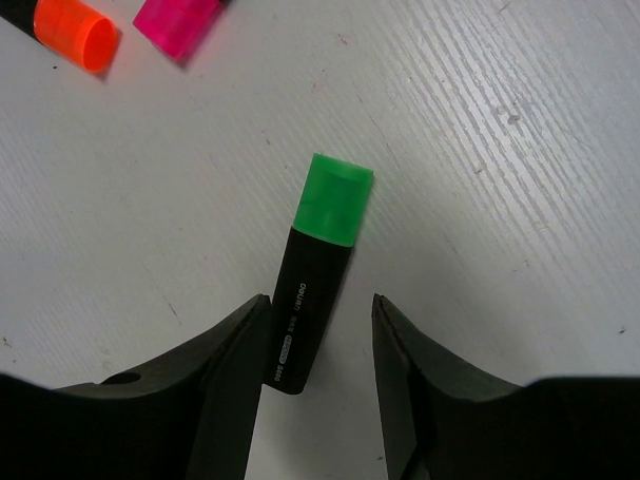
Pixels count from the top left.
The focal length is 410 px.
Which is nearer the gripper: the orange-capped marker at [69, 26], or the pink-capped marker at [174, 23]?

the pink-capped marker

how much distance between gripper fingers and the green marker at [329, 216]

38 mm

